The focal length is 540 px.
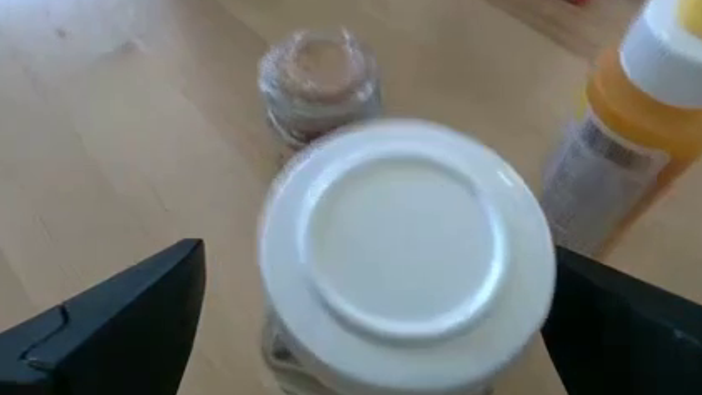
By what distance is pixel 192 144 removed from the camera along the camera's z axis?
221 mm

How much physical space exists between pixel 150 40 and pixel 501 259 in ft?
0.73

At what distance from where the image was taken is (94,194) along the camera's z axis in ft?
0.69

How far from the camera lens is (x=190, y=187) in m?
0.21

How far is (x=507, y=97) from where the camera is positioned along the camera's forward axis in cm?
23.1

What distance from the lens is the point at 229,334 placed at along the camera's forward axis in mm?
183

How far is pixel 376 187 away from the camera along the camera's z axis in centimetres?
8.7

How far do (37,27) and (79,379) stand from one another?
0.26 meters

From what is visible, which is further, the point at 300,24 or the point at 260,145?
the point at 300,24

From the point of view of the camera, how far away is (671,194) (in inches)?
8.21

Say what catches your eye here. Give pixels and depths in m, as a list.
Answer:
- white-capped jar (409, 252): 0.081 m
- small cork-topped jar (314, 79): 0.164 m
- yellow squeeze bottle (677, 100): 0.126 m

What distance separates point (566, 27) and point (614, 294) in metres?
0.20

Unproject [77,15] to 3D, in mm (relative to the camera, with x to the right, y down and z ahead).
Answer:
(-139, -92, 260)

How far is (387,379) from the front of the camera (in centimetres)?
7.3

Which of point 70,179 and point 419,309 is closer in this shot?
point 419,309

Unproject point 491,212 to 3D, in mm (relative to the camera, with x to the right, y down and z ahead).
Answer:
(21, 2, 84)

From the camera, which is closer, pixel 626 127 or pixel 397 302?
pixel 397 302

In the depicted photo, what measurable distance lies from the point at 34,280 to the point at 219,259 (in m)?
0.07
